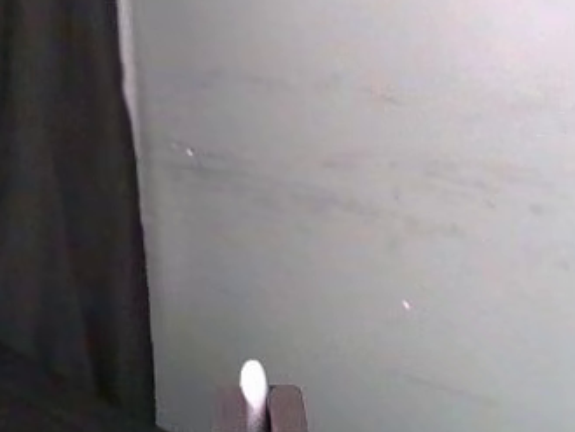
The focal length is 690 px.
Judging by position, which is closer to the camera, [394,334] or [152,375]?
[394,334]

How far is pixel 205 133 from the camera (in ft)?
3.01

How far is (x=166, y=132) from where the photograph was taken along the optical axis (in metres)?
0.96

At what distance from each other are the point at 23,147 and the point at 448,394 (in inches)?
24.78

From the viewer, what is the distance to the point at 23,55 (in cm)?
88.5

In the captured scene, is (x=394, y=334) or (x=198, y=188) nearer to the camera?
(x=394, y=334)

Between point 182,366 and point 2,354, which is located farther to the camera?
point 182,366

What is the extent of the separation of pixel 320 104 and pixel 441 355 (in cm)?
31.7

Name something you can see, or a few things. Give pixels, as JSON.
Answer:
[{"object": "spoon", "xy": [254, 389]}]

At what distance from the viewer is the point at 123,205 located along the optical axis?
97.0 cm

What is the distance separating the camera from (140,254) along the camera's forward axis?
1009 mm

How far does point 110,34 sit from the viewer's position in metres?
0.92

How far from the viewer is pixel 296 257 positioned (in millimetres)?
893

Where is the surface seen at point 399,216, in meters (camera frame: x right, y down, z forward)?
(0.124, -0.002, 0.797)

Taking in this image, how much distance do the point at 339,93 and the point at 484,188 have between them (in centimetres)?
18.9

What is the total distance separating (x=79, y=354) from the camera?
3.403ft

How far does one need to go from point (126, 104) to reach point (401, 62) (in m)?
0.41

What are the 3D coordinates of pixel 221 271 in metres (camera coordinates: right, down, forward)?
(-0.095, 0.077, 0.972)
